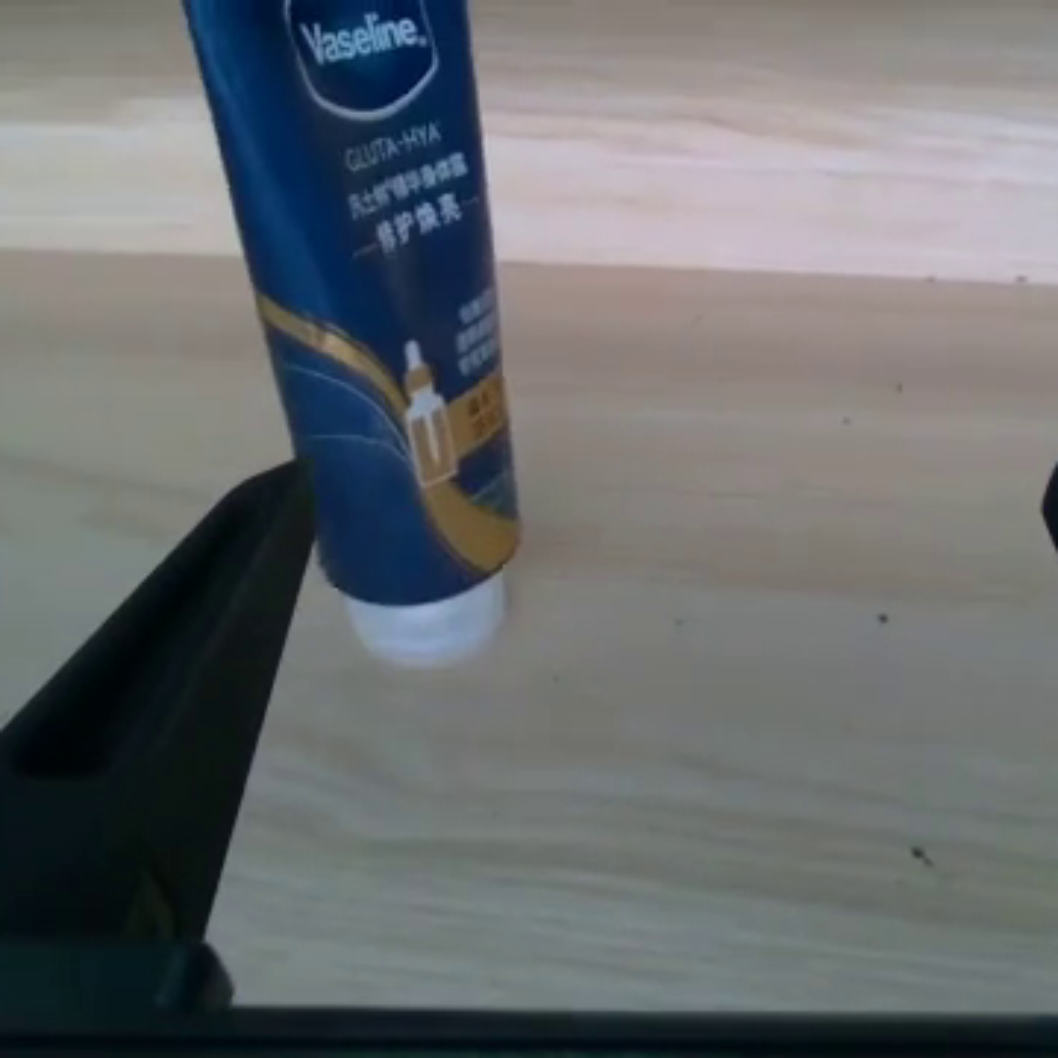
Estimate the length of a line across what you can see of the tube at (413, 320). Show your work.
Real size ≈ 5.9 cm
Endpoints: (266, 338), (497, 311)
Apparent size = √((497 − 266)² + (338 − 311)²) = 233 px
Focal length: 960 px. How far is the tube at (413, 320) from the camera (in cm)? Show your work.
Depth = focal length × real size / apparent size = 960 × 5.9 / 233 = 24.3 cm
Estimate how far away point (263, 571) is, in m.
0.10
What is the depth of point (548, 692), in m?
0.29
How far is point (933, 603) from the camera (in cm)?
32.3
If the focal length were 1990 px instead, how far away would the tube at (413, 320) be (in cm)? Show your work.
Depth = focal length × real size / apparent size = 1990 × 5.9 / 233 = 50.4 cm
